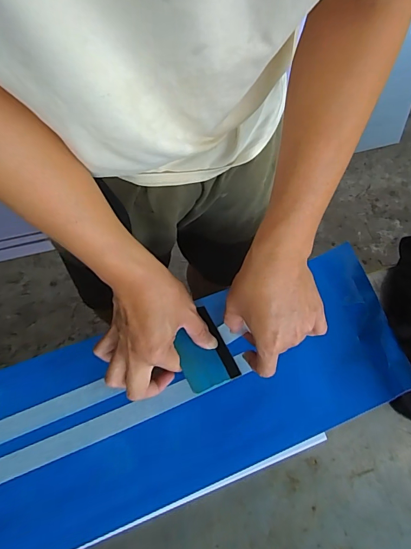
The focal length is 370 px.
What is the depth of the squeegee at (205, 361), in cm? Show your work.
Opposite edges: (197, 307), (234, 378)
Actual size: about 9.3 cm
Apparent size = sqrt((234 - 197)^2 + (378 - 307)^2) = 80 px
Distance from the camera = focal length * actual size / apparent size = 370 * 9.3 / 80 = 43.0 cm
